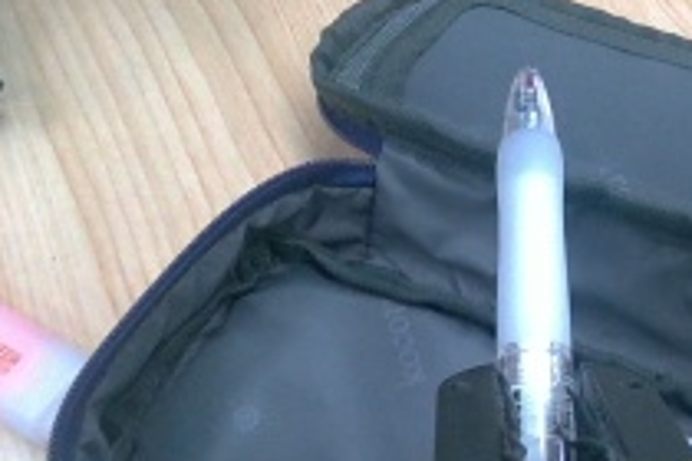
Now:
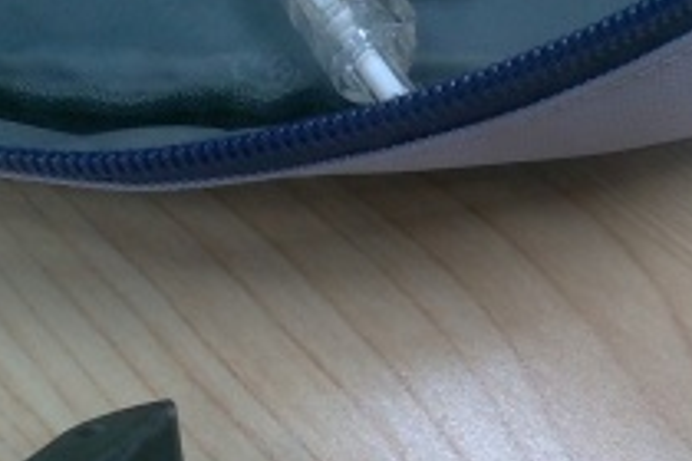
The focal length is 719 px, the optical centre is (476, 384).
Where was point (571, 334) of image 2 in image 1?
out of view
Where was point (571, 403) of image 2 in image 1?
out of view
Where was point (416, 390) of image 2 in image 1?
out of view
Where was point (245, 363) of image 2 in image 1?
out of view
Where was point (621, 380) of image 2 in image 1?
out of view
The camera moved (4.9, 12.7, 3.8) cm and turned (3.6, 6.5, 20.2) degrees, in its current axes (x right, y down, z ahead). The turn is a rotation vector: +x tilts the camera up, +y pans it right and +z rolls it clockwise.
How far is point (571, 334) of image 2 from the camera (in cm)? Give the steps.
Same point in image 1: out of view, so can't triangulate
Depth by eye ≈ 11.1 cm
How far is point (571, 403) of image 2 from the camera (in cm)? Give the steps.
Same point in image 1: out of view, so can't triangulate
Depth by eye ≈ 10.6 cm
